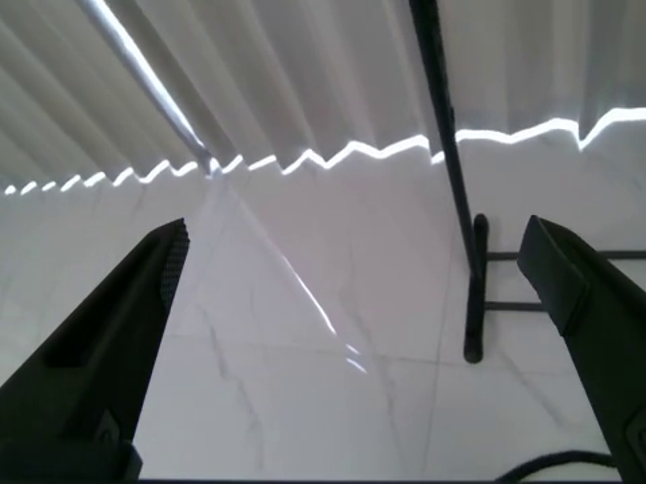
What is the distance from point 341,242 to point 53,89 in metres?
1.248

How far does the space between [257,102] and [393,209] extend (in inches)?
23.85

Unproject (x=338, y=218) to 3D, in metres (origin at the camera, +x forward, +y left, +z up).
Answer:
(1.350, -0.049, 0.071)

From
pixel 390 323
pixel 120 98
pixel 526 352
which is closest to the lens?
pixel 526 352

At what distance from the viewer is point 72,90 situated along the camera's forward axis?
159.4 centimetres

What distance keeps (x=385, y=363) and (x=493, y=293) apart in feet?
0.994

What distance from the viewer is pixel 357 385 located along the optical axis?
100.0 centimetres

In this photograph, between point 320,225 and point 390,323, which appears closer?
point 390,323

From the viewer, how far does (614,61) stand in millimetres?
1145

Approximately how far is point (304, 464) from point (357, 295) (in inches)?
16.74

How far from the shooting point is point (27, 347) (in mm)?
1476

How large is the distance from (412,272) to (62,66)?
1393 mm

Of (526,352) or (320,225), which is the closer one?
(526,352)

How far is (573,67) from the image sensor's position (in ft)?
3.834

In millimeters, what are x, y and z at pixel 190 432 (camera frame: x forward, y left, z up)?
(1067, 327, -472)

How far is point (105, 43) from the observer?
1.398 meters

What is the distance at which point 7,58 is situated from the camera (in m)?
1.531

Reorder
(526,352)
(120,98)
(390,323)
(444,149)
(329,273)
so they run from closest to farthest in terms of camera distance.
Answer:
(444,149), (526,352), (390,323), (329,273), (120,98)

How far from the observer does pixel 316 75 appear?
1.383m

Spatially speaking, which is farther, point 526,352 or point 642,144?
point 642,144

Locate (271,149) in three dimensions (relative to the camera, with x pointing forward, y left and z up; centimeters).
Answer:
(164.4, 19.4, 34.6)

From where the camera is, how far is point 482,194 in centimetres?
122.4

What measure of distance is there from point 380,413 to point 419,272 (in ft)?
1.218
